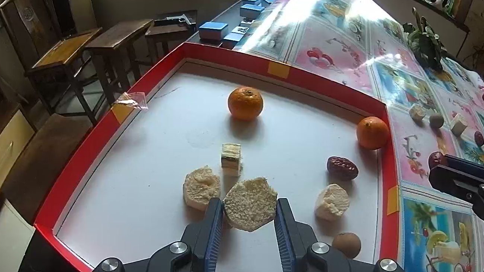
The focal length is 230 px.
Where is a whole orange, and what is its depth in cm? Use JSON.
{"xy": [245, 102], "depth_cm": 20.3}
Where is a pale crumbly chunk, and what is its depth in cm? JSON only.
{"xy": [201, 186], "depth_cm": 15.7}
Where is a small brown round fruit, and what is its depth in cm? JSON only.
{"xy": [348, 243], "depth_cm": 14.1}
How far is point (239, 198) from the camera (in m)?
0.120
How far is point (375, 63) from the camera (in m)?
0.355
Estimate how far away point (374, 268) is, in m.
0.067
